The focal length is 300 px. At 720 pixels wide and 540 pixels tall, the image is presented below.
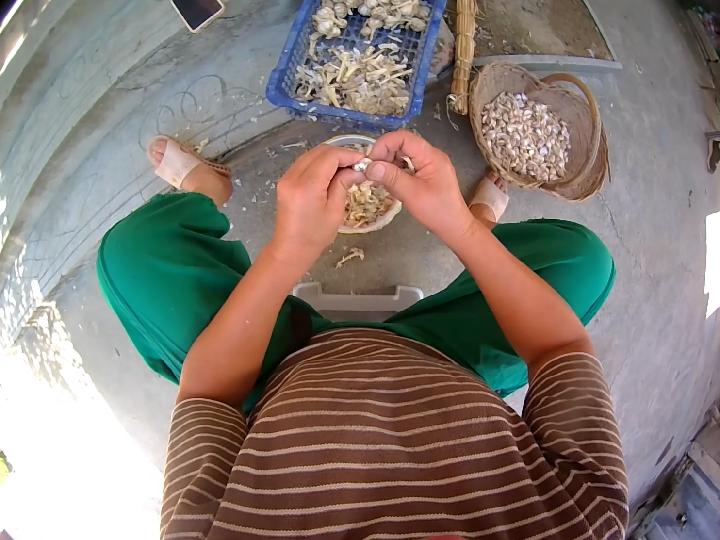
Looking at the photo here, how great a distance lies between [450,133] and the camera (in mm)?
740

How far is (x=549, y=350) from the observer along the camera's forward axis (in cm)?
29.0

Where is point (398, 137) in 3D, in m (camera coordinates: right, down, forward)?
(0.034, -0.123, 0.256)

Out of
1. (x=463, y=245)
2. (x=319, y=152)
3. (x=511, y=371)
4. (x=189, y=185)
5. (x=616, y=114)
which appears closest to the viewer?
(x=319, y=152)

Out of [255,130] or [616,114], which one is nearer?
[255,130]

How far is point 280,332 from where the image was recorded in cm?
43.3

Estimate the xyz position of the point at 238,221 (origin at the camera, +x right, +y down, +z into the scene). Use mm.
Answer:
(-346, -140, 796)

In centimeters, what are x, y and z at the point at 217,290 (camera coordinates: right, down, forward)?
(-17.0, 2.2, 33.0)

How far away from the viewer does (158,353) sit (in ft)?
0.972

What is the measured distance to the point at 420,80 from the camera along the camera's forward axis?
1.503ft

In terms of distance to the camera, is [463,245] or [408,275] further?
[408,275]

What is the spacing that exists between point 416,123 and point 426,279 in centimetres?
43.8

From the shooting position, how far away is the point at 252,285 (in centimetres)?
28.4

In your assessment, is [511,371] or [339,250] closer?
[511,371]

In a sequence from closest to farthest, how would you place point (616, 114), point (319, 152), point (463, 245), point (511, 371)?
1. point (319, 152)
2. point (463, 245)
3. point (511, 371)
4. point (616, 114)

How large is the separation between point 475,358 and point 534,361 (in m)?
0.104

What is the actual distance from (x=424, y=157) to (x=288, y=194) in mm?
126

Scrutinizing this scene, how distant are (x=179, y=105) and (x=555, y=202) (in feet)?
3.616

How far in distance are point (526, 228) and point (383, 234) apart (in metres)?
0.449

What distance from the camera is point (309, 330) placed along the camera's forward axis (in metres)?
0.425

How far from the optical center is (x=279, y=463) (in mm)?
186

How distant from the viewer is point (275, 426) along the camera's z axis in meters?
0.213

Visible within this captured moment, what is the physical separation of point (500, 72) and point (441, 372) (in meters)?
0.736
